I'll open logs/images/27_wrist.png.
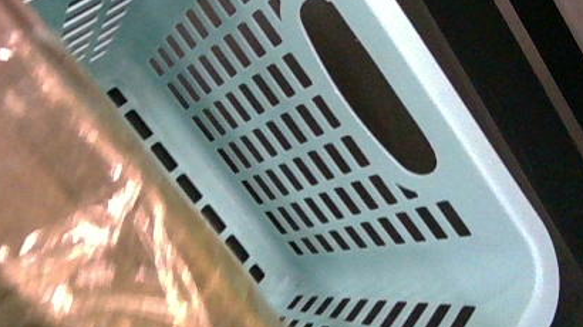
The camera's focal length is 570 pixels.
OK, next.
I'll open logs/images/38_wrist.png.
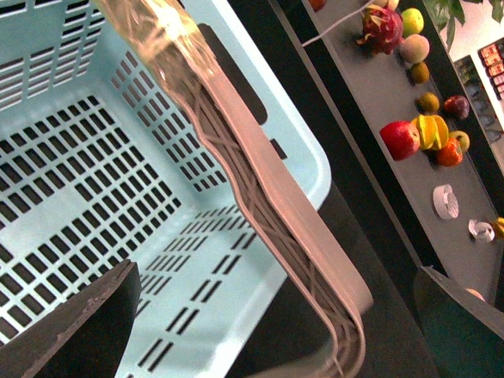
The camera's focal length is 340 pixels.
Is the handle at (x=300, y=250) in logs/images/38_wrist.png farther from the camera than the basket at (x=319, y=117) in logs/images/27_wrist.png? no
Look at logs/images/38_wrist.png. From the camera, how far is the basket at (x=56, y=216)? 35.3cm
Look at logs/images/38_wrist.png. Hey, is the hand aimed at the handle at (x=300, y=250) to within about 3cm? yes
